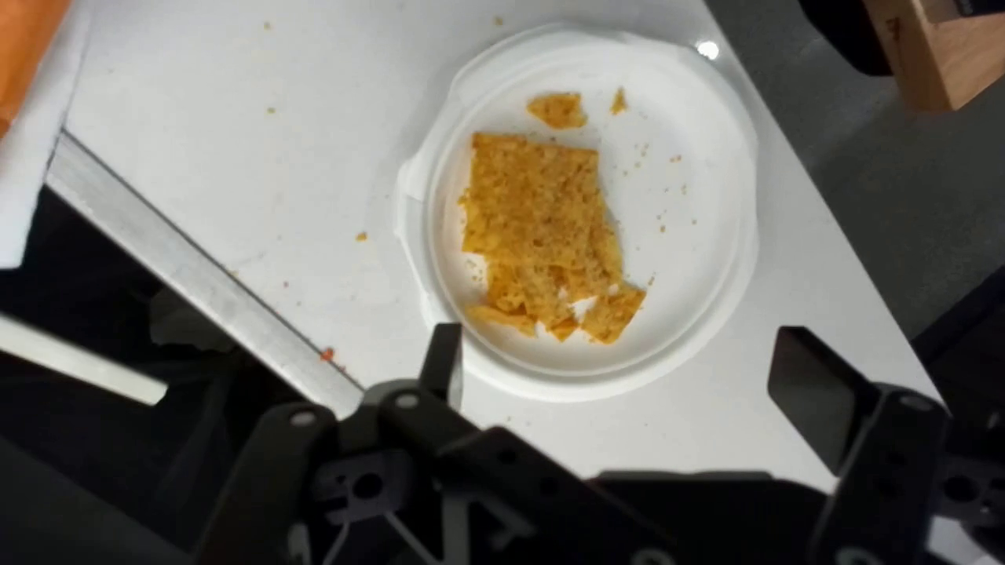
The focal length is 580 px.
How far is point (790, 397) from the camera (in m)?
0.15
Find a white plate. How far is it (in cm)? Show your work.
Position in the image: (675, 146)
Edge pixels: (400, 213), (754, 213)
Size in pixels = 754 − 400 = 354 px
True size ≈ 14.4 cm
Distance = focal length × true size ÷ size in pixels = 580 × 14.4 ÷ 354 = 23.6 cm
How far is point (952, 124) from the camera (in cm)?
121.7
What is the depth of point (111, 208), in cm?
20.0
